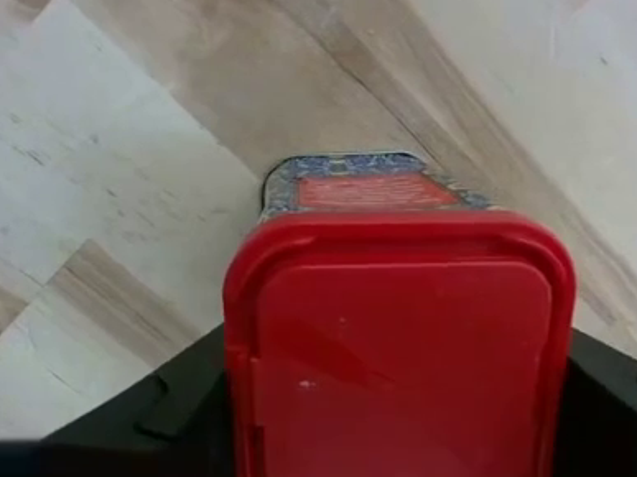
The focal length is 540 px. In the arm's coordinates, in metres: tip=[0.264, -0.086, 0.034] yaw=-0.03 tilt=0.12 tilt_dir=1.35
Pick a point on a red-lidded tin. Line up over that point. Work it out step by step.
Red-lidded tin: at (402, 287)
Going straight down, the gripper lands at: (391, 329)
Offset right in the image ≈ -0.003 m
Offset up in the image ≈ 0.022 m
Image right, in the arm's axes = (cos(yaw), sin(yaw)) = (cos(-0.03), sin(-0.03)) = (1.000, -0.030)
Image up, in the arm's axes = (-sin(yaw), cos(yaw)) = (0.030, 1.000)
Move = offset right · image right + offset up · image up = -0.003 · (1.000, -0.030) + 0.022 · (0.030, 1.000) = (-0.002, 0.022) m
Goal = tip + move = (0.264, -0.086) + (-0.002, 0.022) = (0.262, -0.064) m
Length of the move = √((-0.002)² + 0.022²) = 0.022 m
Lined up already (within 0.02 m)? 0.022 ≥ 0.02, so no
